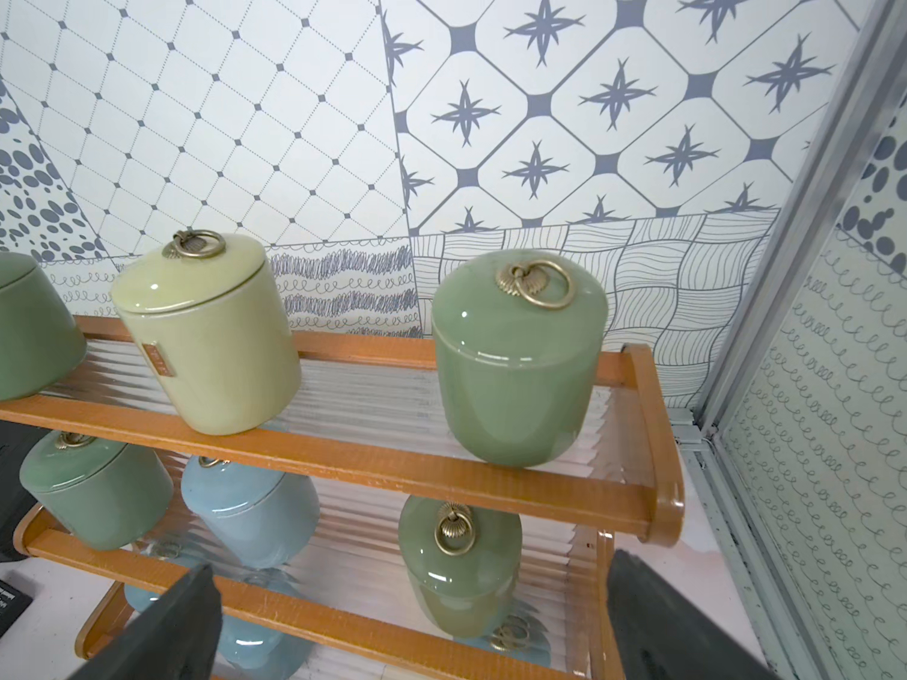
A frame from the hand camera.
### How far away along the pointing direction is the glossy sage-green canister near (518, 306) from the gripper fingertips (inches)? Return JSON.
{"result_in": 3.4}

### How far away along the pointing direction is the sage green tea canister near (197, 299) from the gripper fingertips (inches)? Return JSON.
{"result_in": 4.7}

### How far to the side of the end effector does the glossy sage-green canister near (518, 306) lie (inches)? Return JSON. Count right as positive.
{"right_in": 1.6}

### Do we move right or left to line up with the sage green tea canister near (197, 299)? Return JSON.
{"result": "left"}

